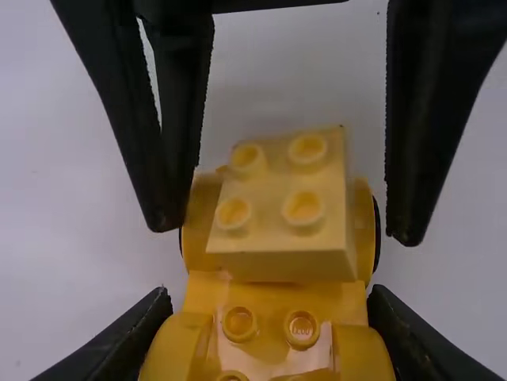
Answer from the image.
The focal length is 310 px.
### Tell me the distance from the viewpoint to the pale yellow plastic block. A rough figure will do. Don't use digits.
eight centimetres

### Ignore everything else; how wide is the pale yellow plastic block? A rough figure will do. Don't use digits.
three centimetres

### What distance is the smooth white table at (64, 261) from the camera at? A rough figure will do. Don't use digits.
twelve centimetres

